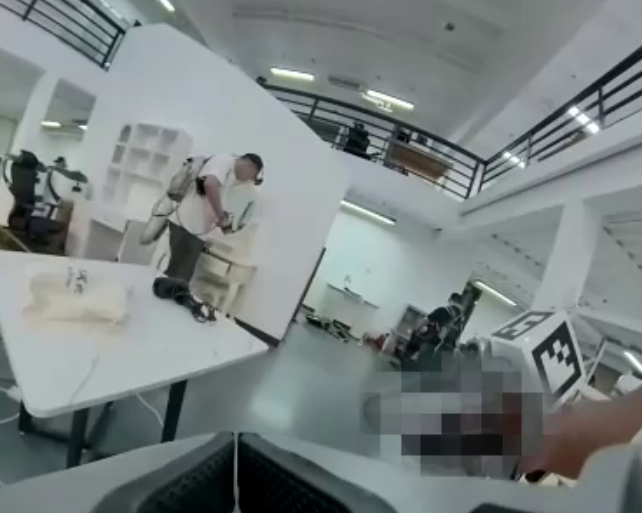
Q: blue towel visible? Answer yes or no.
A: no
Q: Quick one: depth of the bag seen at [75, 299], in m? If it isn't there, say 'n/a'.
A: 0.40
